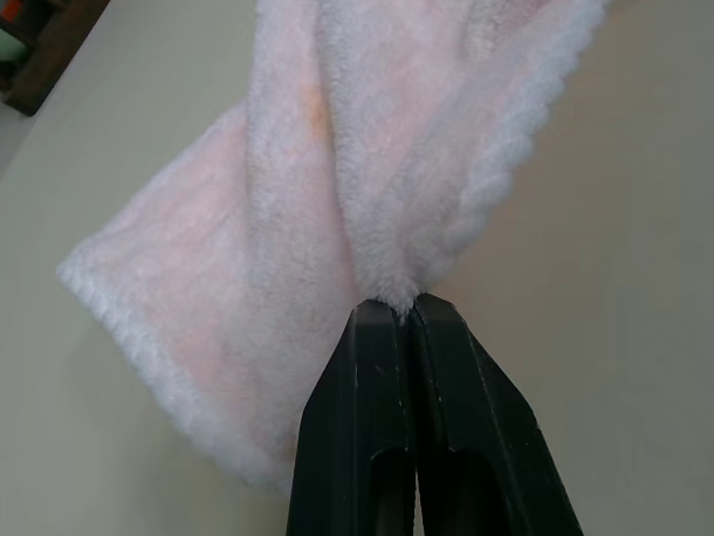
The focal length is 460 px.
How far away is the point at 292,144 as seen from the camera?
13.1cm

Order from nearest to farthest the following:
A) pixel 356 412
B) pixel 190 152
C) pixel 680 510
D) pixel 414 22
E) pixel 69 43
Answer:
pixel 356 412, pixel 680 510, pixel 414 22, pixel 190 152, pixel 69 43

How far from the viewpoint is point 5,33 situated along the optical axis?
13.28 inches

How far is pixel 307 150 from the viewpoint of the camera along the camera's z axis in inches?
5.01

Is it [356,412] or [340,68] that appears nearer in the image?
[356,412]

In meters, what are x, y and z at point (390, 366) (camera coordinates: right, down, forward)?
(0.005, 0.015, 0.068)

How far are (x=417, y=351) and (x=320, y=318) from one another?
0.117ft

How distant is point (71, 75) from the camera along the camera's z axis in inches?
14.00

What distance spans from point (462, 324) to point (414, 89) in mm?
69

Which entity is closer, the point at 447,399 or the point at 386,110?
the point at 447,399

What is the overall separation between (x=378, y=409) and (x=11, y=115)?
19.16 inches

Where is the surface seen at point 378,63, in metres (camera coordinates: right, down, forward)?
(0.006, -0.055, 0.124)

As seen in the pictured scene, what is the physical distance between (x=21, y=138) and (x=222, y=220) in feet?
1.083

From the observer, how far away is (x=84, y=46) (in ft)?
1.192

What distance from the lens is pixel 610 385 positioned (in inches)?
4.23

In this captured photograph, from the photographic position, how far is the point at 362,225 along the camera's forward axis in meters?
0.096

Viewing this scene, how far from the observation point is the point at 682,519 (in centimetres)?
9.3

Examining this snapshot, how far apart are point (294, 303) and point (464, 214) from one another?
0.154 feet

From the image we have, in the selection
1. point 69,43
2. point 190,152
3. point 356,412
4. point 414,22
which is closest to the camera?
point 356,412

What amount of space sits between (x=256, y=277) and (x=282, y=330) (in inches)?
0.78

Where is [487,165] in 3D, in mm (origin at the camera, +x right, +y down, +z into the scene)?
(25, -19, 87)

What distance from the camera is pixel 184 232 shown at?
6.08 inches

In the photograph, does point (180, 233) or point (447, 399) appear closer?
point (447, 399)
